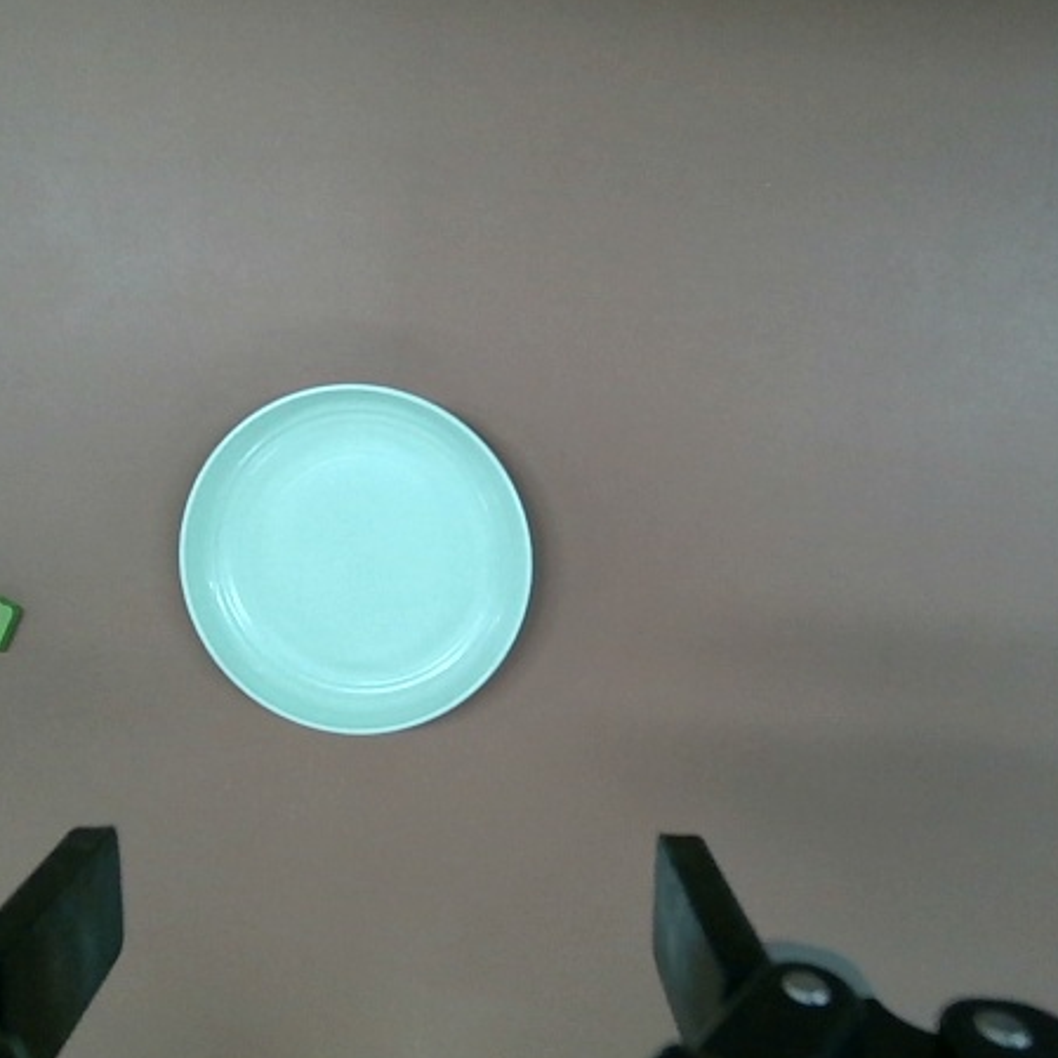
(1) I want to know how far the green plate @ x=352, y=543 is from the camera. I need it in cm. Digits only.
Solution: 52.9
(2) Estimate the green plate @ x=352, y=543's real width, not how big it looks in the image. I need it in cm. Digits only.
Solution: 20.0
